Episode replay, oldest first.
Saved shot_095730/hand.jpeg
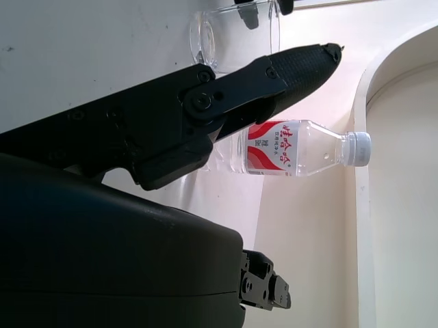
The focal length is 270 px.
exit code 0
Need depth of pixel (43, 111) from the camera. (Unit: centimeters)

13.5 centimeters

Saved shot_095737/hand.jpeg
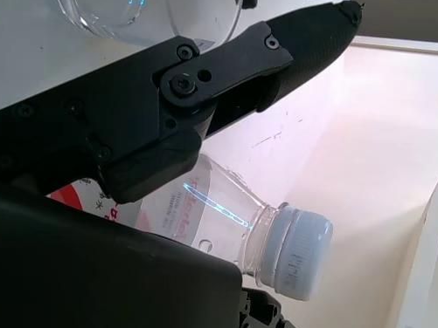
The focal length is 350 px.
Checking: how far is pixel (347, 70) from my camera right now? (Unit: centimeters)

68.6 centimeters

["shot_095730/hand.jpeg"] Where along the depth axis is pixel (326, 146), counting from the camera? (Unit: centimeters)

26.7 centimeters

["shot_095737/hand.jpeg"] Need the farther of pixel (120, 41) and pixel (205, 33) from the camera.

pixel (205, 33)

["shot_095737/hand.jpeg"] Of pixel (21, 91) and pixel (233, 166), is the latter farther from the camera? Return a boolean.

true

